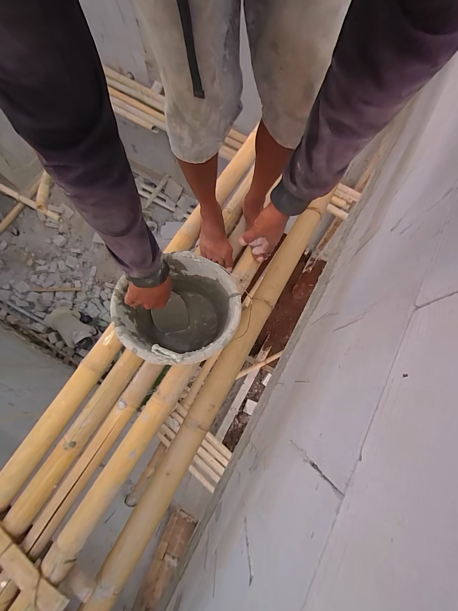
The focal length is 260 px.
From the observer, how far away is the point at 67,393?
27.72 inches

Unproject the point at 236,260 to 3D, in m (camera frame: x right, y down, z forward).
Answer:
(0.024, -0.144, 0.842)

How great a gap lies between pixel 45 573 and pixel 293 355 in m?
1.06

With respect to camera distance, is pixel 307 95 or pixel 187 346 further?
pixel 187 346

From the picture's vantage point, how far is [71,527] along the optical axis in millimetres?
631

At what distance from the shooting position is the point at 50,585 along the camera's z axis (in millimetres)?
592

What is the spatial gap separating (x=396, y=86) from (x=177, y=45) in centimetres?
29.9

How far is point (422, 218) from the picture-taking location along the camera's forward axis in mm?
593

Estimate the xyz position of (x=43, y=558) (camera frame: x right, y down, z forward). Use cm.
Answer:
(-44.4, 60.6, 62.3)

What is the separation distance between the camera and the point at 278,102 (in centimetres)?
47.0

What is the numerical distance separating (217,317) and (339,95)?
55.8cm

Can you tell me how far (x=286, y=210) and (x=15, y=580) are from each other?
99.4 cm

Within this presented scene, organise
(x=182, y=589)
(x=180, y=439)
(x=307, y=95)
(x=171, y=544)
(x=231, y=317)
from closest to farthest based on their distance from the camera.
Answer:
(x=307, y=95)
(x=231, y=317)
(x=180, y=439)
(x=182, y=589)
(x=171, y=544)

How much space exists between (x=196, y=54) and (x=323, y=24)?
184 mm

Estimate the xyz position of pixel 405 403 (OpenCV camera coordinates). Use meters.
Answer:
(0.237, 0.133, 0.345)

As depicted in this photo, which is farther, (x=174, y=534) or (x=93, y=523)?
(x=174, y=534)

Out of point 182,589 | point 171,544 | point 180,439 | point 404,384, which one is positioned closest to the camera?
point 404,384

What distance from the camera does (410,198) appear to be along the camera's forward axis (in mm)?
758

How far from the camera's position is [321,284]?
1507 millimetres

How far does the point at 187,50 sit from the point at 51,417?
2.719 feet

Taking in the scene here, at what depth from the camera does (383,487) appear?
31.1 cm

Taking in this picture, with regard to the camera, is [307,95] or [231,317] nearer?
[307,95]

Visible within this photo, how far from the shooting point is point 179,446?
0.78 m
